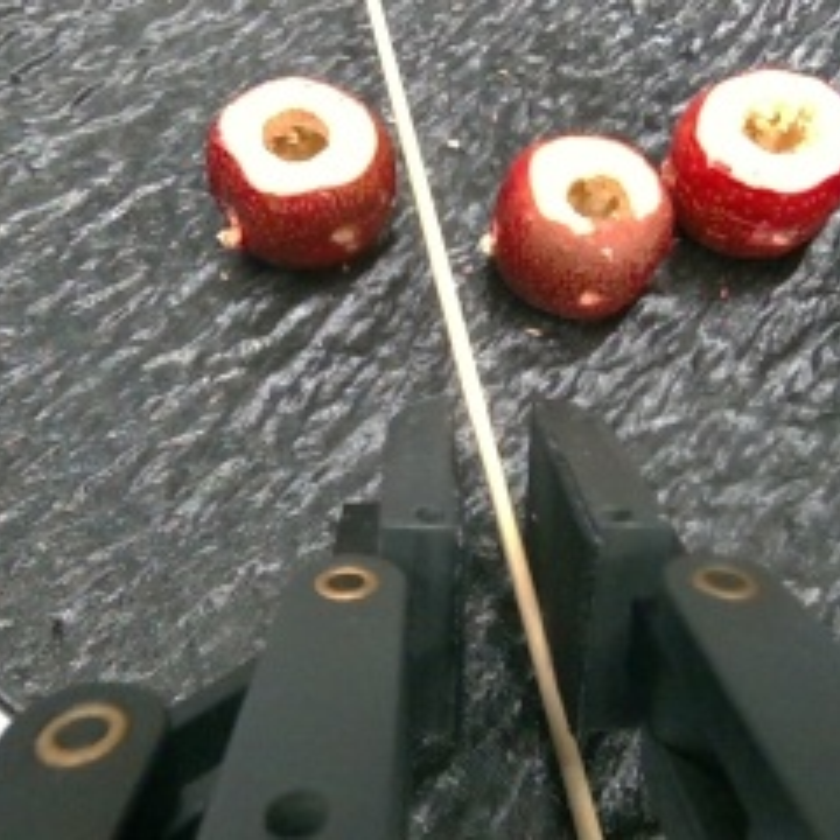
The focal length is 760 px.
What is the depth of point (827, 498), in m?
0.112
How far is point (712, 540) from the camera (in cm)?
11.1
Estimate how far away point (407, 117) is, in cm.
14.5
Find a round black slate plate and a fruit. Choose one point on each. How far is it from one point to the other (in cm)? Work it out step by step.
Round black slate plate: at (106, 397), depth: about 11.7 cm
Fruit: at (302, 166), depth: about 11.8 cm
Offset in the image plane: about 4.7 cm
Depth offset = 11.8 - 11.7 = 0.1 cm
Distance = sqrt(offset in the image plane^2 + depth offset^2) = sqrt(4.7^2 + 0.1^2) = 4.7 cm
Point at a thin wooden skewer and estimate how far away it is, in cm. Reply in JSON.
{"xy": [565, 743], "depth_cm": 8.2}
